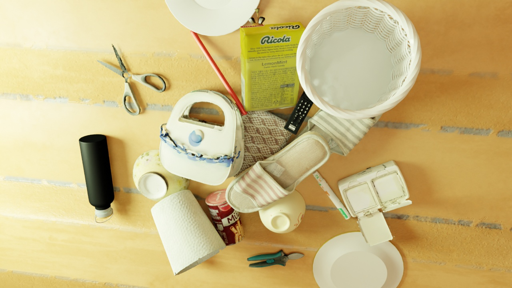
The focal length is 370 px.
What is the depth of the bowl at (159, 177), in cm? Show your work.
Opposite edges: (142, 153), (180, 190)
True span across the view ≈ 13.0 cm
Span in the image = √((180 - 142)² + (190 - 153)²) = 53 px
Distance from the camera = focal length · true span / span in the image = 370 · 13.0 / 53 = 90.8 cm
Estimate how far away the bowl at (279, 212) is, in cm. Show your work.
Opposite edges: (263, 224), (304, 201)
True span across the view ≈ 11.4 cm
Span in the image = √((304 - 263)² + (224 - 201)²) = 47 px
Distance from the camera = focal length · true span / span in the image = 370 · 11.4 / 47 = 89.7 cm
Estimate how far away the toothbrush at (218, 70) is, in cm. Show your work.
Opposite edges: (193, 31), (245, 114)
True span across the view ≈ 21.1 cm
Span in the image = √((245 - 193)² + (114 - 31)²) = 98 px
Distance from the camera = focal length · true span / span in the image = 370 · 21.1 / 98 = 79.7 cm
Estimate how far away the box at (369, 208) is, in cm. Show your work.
Opposite edges: (363, 170), (391, 239)
True span across the view ≈ 16.9 cm
Span in the image = √((391 - 363)² + (239 - 170)²) = 74 px
Distance from the camera = focal length · true span / span in the image = 370 · 16.9 / 74 = 84.5 cm
